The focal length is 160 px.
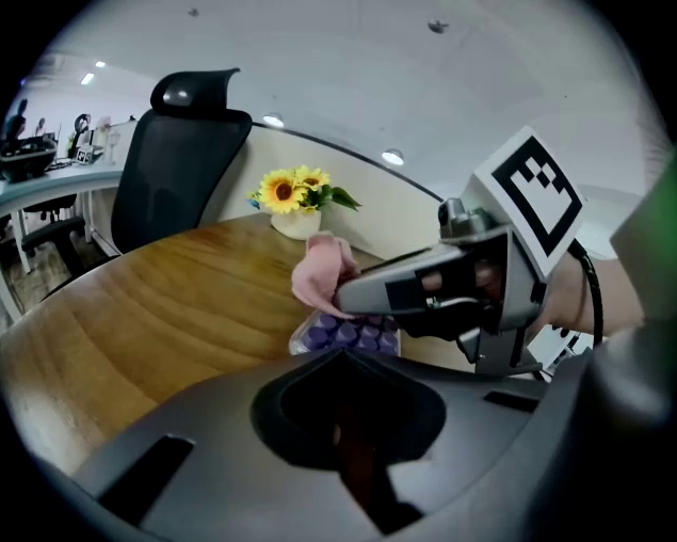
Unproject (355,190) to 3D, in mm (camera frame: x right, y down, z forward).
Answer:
(52, -248, 462)

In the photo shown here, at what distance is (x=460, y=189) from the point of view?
2646 mm

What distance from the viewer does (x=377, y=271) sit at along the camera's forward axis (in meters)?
0.111

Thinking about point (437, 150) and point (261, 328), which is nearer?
point (261, 328)

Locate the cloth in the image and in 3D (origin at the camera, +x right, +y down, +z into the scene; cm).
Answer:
[322,271], at (-1.1, 0.0, 11.5)

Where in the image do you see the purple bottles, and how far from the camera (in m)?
(353,337), 0.135 m

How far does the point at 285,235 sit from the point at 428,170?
458.6cm

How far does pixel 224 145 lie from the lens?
0.314 metres

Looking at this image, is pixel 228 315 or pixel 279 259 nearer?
pixel 228 315

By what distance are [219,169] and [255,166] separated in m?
0.133

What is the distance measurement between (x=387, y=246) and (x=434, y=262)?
0.468m

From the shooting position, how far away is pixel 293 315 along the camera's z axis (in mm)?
166

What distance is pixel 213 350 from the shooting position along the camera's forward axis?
0.097 meters

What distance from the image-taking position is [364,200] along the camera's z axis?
1.551ft

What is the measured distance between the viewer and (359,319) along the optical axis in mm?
152

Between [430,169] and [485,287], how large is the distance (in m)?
4.665

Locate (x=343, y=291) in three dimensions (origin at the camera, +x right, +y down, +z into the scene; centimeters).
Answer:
(0.4, 1.6, 12.1)

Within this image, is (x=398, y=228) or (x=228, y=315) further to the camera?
(x=398, y=228)

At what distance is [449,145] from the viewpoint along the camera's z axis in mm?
2491
